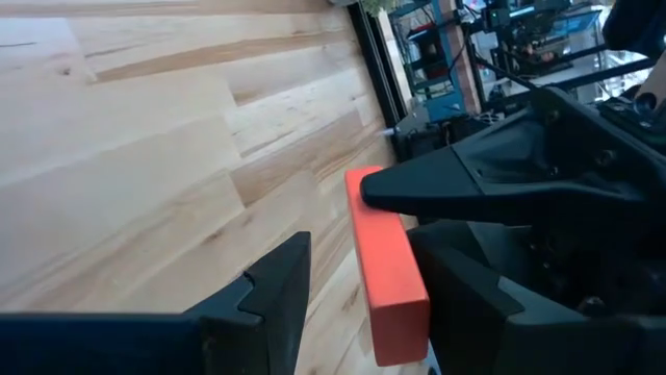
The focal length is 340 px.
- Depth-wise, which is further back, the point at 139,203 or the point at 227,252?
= point at 227,252
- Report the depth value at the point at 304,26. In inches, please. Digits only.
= 17.8
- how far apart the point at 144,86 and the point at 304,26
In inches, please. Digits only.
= 10.3
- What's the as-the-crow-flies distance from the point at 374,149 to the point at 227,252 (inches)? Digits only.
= 13.4
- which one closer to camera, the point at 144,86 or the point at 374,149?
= point at 144,86
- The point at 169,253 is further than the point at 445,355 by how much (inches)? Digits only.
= 6.8
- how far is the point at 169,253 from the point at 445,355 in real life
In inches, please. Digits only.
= 9.1
